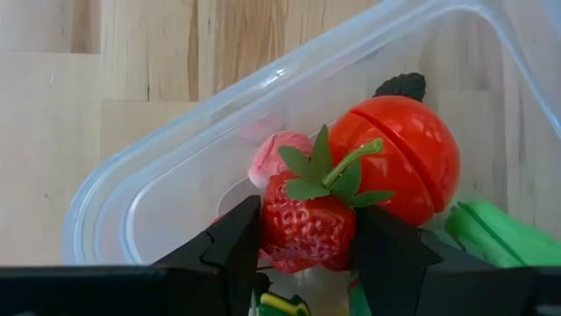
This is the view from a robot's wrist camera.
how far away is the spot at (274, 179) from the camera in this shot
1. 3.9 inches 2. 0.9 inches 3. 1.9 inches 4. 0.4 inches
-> 1
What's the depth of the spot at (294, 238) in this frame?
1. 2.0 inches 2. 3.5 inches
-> 2
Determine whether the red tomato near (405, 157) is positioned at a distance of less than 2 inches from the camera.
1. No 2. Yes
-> 1
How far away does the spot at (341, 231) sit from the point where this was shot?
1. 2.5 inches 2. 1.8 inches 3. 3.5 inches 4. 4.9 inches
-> 3
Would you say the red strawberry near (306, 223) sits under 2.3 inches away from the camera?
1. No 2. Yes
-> 1
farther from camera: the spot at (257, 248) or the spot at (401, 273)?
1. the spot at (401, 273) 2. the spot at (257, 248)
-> 2
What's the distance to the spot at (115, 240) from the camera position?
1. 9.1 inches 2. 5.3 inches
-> 2
